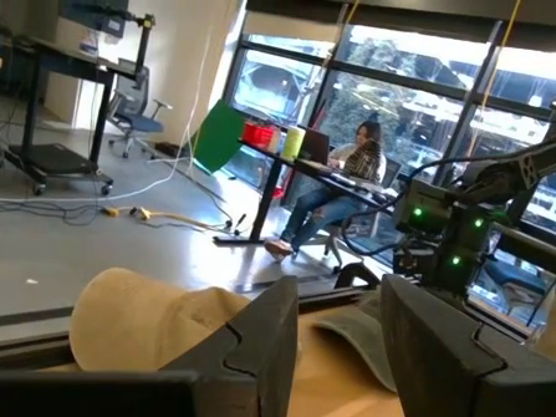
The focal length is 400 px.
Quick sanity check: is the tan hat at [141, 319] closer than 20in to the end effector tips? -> yes
